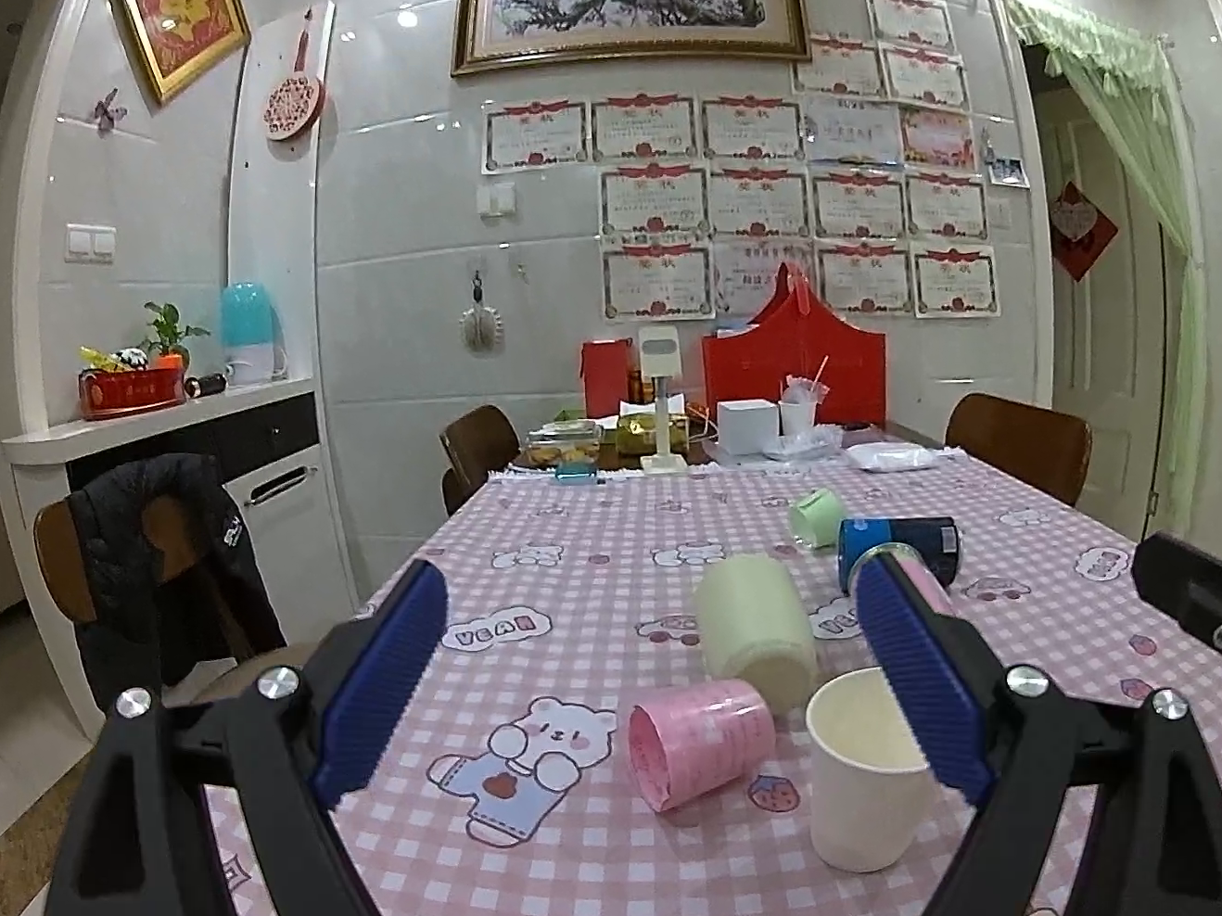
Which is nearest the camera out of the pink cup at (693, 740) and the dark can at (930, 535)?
pink cup
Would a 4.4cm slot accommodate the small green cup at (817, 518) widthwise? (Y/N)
N
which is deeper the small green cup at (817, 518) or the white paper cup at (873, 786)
small green cup
